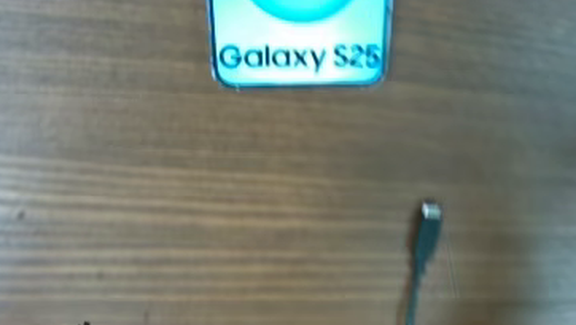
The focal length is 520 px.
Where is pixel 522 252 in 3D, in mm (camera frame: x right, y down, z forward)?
(129, 50, 270)

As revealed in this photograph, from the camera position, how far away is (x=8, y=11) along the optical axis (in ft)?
0.652

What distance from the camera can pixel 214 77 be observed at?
0.705 ft

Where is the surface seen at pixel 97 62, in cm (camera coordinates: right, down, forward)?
(-7.2, -3.8, 20.9)

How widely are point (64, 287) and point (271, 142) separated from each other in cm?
11.8

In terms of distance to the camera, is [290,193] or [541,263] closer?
[290,193]

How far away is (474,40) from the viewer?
219 millimetres

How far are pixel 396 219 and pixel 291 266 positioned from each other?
0.189 ft

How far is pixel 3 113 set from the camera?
213 millimetres

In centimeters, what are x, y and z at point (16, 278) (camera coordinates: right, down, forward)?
(-12.1, 5.2, 24.4)

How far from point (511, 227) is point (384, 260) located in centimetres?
7.1

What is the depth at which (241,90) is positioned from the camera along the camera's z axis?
0.219 m

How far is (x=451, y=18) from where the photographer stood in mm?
214

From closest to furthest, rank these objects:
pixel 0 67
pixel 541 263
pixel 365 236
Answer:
pixel 0 67 → pixel 365 236 → pixel 541 263

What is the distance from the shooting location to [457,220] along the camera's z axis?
0.257 metres

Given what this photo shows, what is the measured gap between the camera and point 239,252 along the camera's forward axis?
0.251 m

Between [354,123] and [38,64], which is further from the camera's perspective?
[354,123]

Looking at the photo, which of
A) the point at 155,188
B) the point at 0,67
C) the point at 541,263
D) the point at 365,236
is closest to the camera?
the point at 0,67

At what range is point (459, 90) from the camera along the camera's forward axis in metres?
0.228

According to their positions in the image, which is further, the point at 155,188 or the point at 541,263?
the point at 541,263

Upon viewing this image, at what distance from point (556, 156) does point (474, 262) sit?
0.229 ft

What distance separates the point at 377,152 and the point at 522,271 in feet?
0.389

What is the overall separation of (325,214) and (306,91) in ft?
0.201
